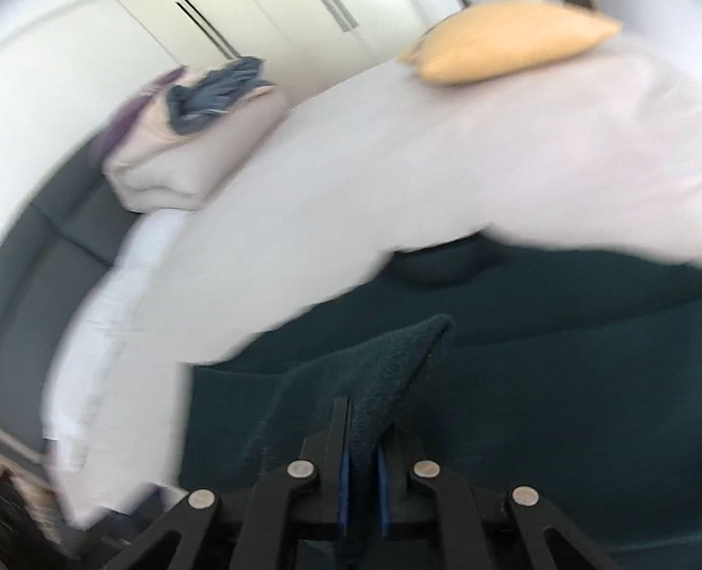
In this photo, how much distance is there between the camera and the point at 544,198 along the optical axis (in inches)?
9.66

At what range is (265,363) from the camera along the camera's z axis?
30.4cm

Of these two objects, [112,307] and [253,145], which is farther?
[253,145]

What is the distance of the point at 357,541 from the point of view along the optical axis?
3.54 inches

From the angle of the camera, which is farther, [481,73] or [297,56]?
[297,56]

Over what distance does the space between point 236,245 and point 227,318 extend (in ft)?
0.61

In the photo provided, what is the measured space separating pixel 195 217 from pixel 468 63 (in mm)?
854

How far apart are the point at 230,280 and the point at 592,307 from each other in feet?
1.54

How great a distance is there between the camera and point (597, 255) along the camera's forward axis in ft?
0.60

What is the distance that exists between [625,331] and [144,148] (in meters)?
1.27

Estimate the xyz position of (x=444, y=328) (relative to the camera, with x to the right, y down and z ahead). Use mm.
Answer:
(38, 17, 127)

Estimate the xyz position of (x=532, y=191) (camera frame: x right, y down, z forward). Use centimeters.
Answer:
(16.5, -9.1, 25.8)

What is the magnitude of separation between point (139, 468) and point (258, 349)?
281 mm

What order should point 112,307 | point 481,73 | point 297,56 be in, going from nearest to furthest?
point 481,73 → point 112,307 → point 297,56

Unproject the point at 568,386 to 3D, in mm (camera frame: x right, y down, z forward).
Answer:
(123, 54, 147)

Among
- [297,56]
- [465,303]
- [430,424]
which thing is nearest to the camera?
[430,424]

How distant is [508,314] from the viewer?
200 millimetres

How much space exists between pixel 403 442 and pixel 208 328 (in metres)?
0.41

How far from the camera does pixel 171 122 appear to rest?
83.7cm

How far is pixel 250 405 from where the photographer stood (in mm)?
278

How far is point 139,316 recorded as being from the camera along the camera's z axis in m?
0.70

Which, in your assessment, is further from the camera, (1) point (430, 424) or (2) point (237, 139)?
(2) point (237, 139)

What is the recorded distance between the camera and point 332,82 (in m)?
1.81
